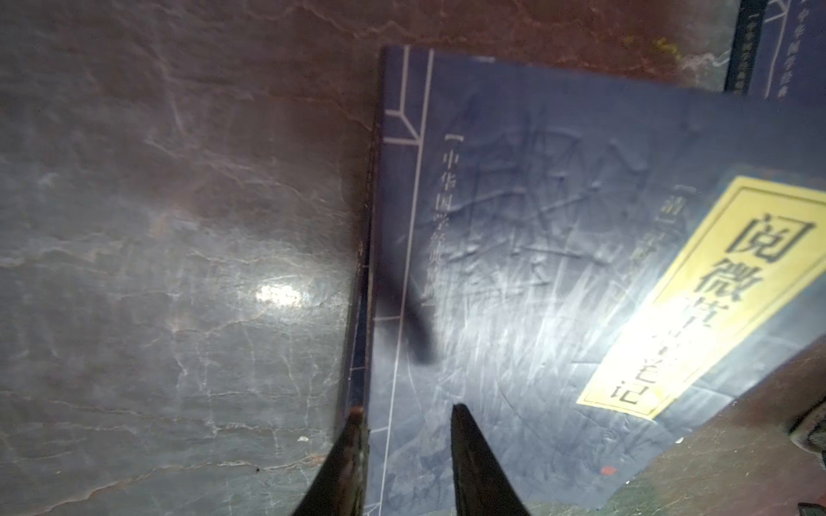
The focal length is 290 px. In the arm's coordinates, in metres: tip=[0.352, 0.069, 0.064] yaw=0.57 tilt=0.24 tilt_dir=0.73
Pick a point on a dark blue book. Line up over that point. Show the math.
Dark blue book: at (558, 269)
Spot straight below the gripper: (401, 387)
Gap right in the picture ~ 0.049 m
Gap up in the picture ~ 0.045 m
Picture right, in the arm's axes = (cos(yaw), sin(yaw)) = (cos(0.57), sin(0.57)) = (0.842, 0.540)
Picture up, in the arm's axes = (-sin(yaw), cos(yaw)) = (-0.540, 0.842)
Move = gap right * picture right + gap up * picture up = 0.049 * (0.842, 0.540) + 0.045 * (-0.540, 0.842) = (0.017, 0.064) m
New position = tip + move = (0.352, 0.069) + (0.017, 0.064) = (0.369, 0.133) m
Distance to move = sqrt(0.017**2 + 0.064**2) = 0.066 m
Lined up before moving (within 0.02 m)? 0.066 >= 0.02, so no
